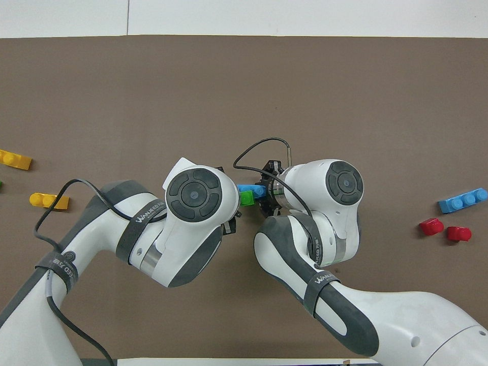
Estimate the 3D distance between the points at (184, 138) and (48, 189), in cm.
35.3
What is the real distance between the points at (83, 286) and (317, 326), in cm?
56.1
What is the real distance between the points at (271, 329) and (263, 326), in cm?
2.0
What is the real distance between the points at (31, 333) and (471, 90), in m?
0.998
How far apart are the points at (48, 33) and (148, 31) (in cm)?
26.6
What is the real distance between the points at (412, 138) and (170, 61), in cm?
64.5
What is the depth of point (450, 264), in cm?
83.8
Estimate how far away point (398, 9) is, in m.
0.912
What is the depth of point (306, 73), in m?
0.888
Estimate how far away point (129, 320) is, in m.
0.816
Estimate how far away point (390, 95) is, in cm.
88.2
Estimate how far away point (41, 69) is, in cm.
88.9
